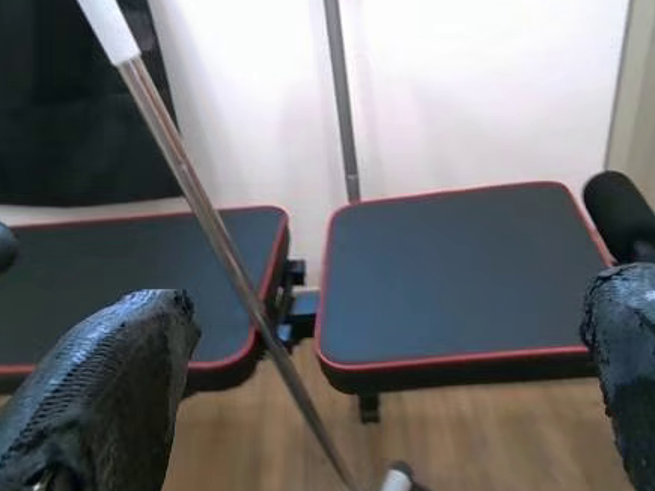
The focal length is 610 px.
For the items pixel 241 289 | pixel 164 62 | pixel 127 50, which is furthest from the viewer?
pixel 164 62

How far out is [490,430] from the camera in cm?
95.6

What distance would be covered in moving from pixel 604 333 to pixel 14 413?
7.9cm

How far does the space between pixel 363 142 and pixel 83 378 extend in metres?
0.957

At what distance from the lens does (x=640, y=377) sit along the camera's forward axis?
82 mm

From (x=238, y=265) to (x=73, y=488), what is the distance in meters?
0.481

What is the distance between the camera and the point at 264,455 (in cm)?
97.8

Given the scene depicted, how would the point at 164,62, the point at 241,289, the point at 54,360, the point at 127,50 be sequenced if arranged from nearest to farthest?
the point at 54,360, the point at 127,50, the point at 241,289, the point at 164,62

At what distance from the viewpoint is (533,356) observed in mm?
493

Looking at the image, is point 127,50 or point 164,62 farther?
point 164,62

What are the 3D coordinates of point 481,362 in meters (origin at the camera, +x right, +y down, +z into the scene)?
(0.125, 0.095, 0.501)

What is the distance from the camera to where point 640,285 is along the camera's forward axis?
0.085 metres

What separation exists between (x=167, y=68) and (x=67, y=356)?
0.928 meters

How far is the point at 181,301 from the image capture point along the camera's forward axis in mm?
101

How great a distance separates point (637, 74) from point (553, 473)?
615mm

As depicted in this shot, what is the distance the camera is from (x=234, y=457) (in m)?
0.981

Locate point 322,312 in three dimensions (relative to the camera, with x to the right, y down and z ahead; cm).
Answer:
(-0.5, 6.3, 58.2)

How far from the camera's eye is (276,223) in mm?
715

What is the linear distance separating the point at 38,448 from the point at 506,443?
3.164ft

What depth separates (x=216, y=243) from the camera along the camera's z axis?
517 millimetres

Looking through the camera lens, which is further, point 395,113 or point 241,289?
point 395,113

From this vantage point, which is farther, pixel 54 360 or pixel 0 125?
pixel 0 125

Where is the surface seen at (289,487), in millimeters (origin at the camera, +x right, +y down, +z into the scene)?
(-58, 366, 931)
